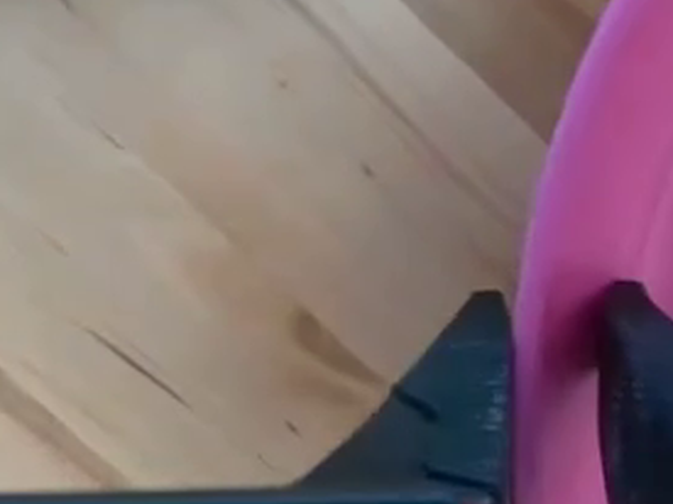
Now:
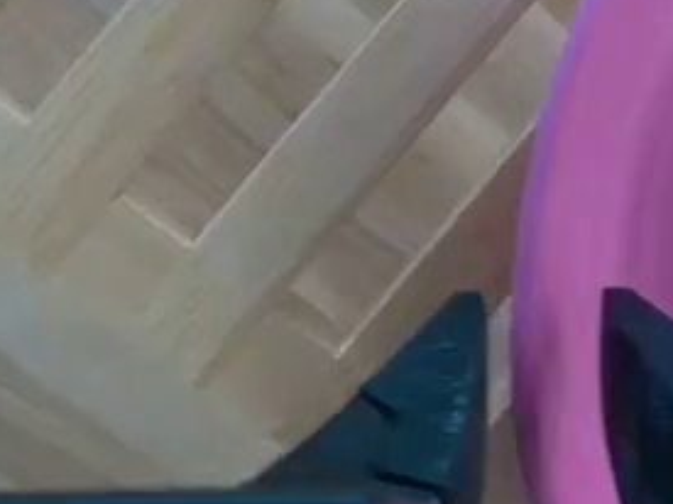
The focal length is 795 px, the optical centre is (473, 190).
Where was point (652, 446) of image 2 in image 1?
on the gripper
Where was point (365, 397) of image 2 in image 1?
on the gripper
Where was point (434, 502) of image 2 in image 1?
on the gripper
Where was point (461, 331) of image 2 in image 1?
on the gripper
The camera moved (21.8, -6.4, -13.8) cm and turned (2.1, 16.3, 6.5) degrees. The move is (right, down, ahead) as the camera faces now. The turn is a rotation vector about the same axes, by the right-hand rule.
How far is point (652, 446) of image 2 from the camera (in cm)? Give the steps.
In image 1: it moves with the camera, so can't triangulate
Depth ~ 8.2 cm
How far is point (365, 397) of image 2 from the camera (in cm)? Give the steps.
In image 1: it moves with the camera, so can't triangulate
Depth ~ 7.3 cm
